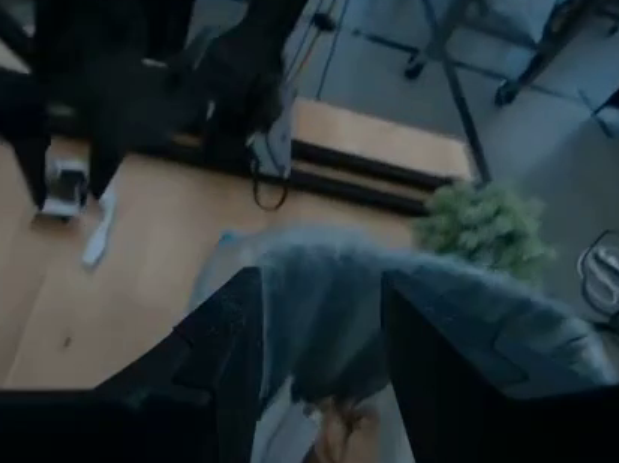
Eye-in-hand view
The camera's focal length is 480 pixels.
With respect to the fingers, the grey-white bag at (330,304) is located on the right.
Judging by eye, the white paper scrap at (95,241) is 501 mm from the camera.
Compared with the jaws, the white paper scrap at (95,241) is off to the left.
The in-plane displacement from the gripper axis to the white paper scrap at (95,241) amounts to 210 mm to the left and 164 mm down.
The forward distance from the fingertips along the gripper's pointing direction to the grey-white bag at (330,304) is 101 mm.
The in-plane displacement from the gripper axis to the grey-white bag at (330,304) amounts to 13 mm to the right and 74 mm down.
